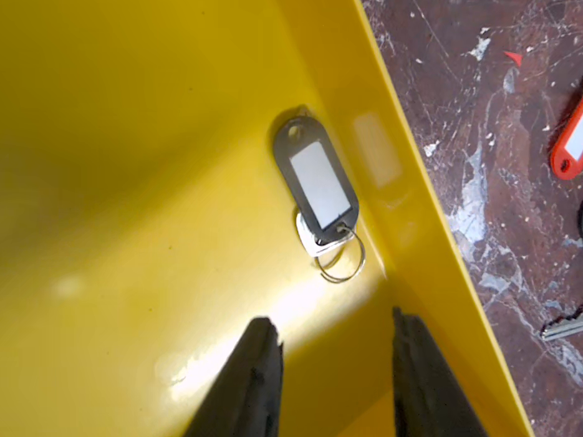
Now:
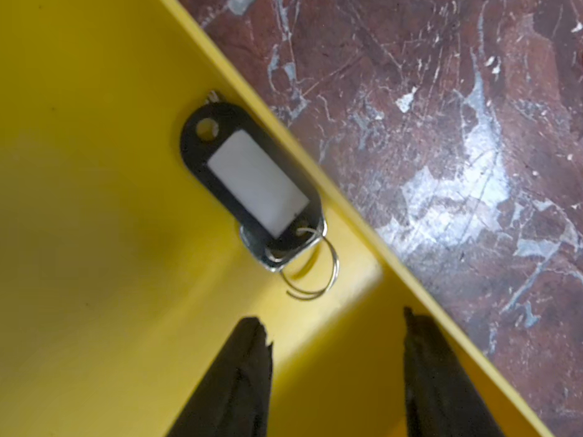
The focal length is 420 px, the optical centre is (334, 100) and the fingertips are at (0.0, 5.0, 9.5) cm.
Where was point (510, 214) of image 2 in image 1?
[482, 251]
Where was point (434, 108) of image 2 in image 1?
[448, 159]
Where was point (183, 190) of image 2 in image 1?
[266, 175]
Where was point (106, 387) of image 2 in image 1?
[165, 322]
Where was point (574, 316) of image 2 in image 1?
[510, 343]
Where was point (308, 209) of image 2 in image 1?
[349, 212]
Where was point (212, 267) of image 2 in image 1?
[268, 243]
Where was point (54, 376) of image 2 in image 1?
[128, 302]
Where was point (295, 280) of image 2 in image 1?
[327, 266]
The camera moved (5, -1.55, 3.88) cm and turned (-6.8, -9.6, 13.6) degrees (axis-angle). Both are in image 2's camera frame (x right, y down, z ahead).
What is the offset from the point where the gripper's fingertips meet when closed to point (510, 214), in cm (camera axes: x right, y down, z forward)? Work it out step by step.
In image 1: (482, 251)
Lens distortion: small
With the camera's turn undone = (482, 251) rotated by (6.8, 9.6, -13.6) degrees = (588, 158)
Disparity in x = 588 - 510 = 78 px
Pixels from centre = 588 - 334 = 254 px
Depth = (focal length · move right - pixels from centre · move ahead) / disparity = (420 · 5 - 254 · 3.88) / 78 = (2100 - 985.52) / 78 = 1114.48 / 78 = 14.3 cm
Right of the camera ≈ 6.0 cm
Down from the camera ≈ 3.6 cm
Offset = (right, down, depth) - fingertips = (6.0, 3.6, 14.3) - (0.0, 5.0, 9.5) = (6.0, -1.4, 4.8) cm
Is that point where the fingertips would close? no
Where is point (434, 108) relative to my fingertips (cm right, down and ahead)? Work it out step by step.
In image 1: (448, 159)
Lens distortion: small
With the camera's turn undone = (448, 159) rotated by (6.8, 9.6, -13.6) degrees = (532, 73)
Disparity in x = 532 - 434 = 98 px
Pixels from centre = 532 - 334 = 198 px
Depth = (focal length · move right - pixels from centre · move ahead) / disparity = (420 · 5 - 198 · 3.88) / 98 = (2100 - 768.24) / 98 = 1331.76 / 98 = 13.6 cm
Right of the camera = (x - centre x) · depth / focal length = (434 - 334) · 13.6 / 420 = 3.2 cm
Down from the camera = (y - centre y) · depth / focal length = (108 - 100) · 13.6 / 420 = 0.3 cm
Offset = (right, down, depth) - fingertips = (3.2, 0.3, 13.6) - (0.0, 5.0, 9.5) = (3.2, -4.7, 4.1) cm
Is that point where the fingertips would close? no
